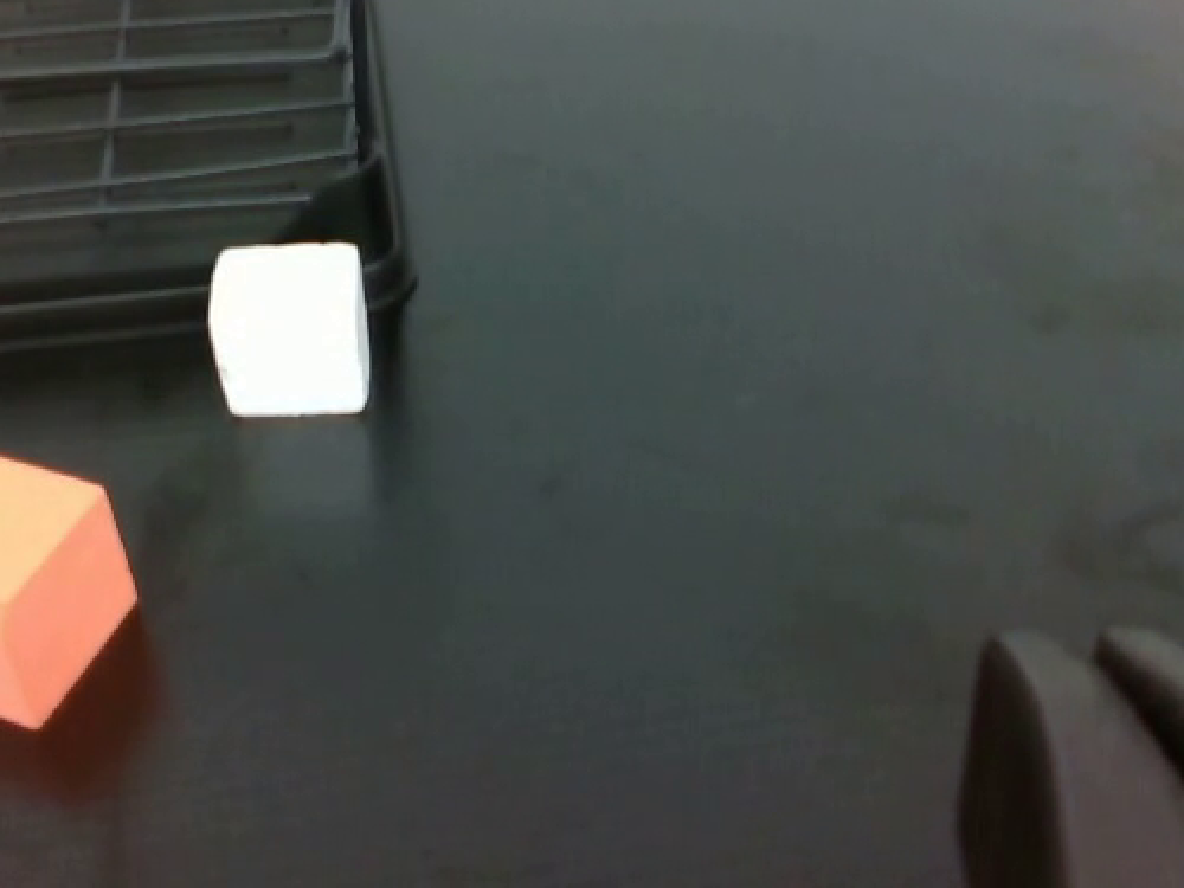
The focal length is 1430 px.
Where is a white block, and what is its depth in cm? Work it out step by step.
Pixel: (287, 318)
Opposite edges: (288, 245), (288, 415)
Span in pixels = 415 − 245 = 170 px
Actual span ≈ 4.5 cm
Depth = focal length × actual span ÷ span in pixels = 1430 × 4.5 ÷ 170 = 37.9 cm
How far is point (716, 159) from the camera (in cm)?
47.8
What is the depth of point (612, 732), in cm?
30.9
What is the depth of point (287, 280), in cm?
37.3
